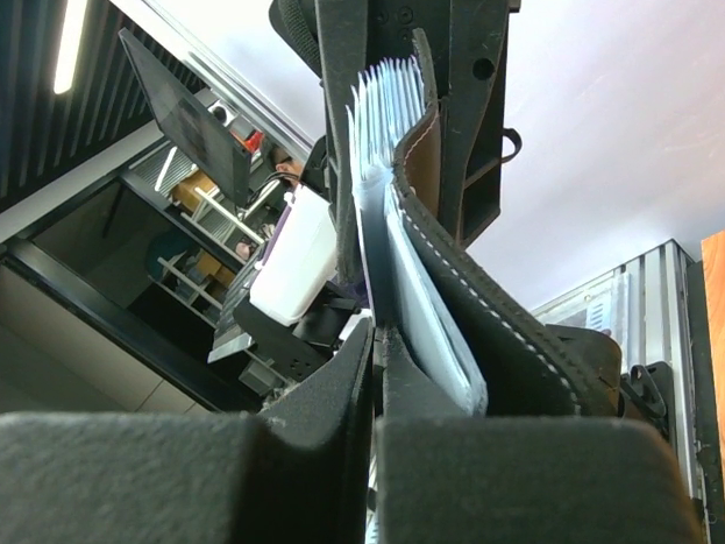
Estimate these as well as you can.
Compute the depth of the spot at (257, 233) in camera coordinates. [feet] Roughly is fine.
Maybe 14 feet.
Compute the depth of the spot at (630, 165) in camera coordinates. [feet] Roughly is fine.
Maybe 2 feet.
Compute the depth of the spot at (20, 82) in camera coordinates. [feet] Roughly is fine.
Maybe 10 feet.
Compute the depth of the spot at (45, 238) in camera coordinates. [feet] Roughly is fine.
Maybe 13 feet.
Compute the depth of the spot at (91, 341) in camera coordinates. [feet] Roughly is fine.
Maybe 13 feet.
Compute the depth of the spot at (62, 388) in camera coordinates. [feet] Roughly is fine.
Maybe 13 feet.
Roughly how far is the spot at (630, 165) from the spot at (62, 388) in the actual scene in feet? Roughly is fine.
The distance is about 15 feet.
Say how far the spot at (20, 82) is from the spot at (257, 233). [feet] Roughly is fine.
Roughly 6 feet.
